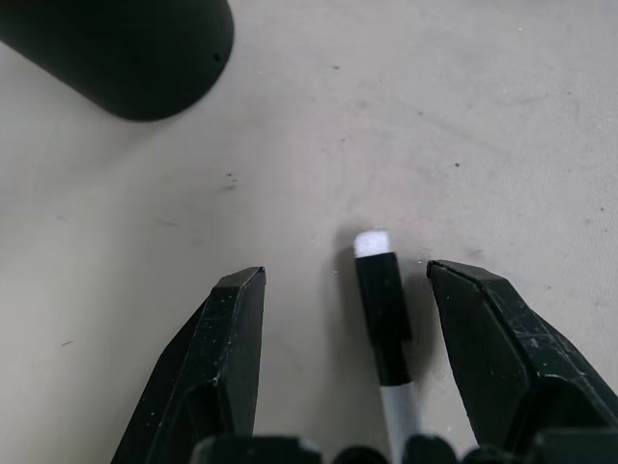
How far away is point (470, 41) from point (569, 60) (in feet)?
0.104

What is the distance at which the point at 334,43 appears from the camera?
0.132 metres

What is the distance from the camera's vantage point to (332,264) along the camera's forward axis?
0.375 feet

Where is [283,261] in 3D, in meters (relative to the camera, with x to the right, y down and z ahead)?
(-0.008, 0.009, 0.116)

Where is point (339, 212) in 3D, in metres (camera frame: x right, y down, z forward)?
(0.009, -0.007, 0.118)

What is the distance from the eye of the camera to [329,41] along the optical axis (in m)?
0.132

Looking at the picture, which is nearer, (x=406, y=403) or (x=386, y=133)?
(x=406, y=403)

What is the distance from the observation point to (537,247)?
11.0 cm

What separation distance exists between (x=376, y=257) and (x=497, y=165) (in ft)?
0.166

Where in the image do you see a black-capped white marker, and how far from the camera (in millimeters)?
(387, 319), 98 millimeters

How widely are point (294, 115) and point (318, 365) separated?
0.080 meters

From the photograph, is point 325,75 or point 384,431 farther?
point 325,75

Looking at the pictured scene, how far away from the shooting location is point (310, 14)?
0.135 m

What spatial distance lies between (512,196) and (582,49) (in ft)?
0.185

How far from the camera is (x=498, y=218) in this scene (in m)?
0.113

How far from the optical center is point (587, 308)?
105 millimetres

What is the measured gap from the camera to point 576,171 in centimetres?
11.4
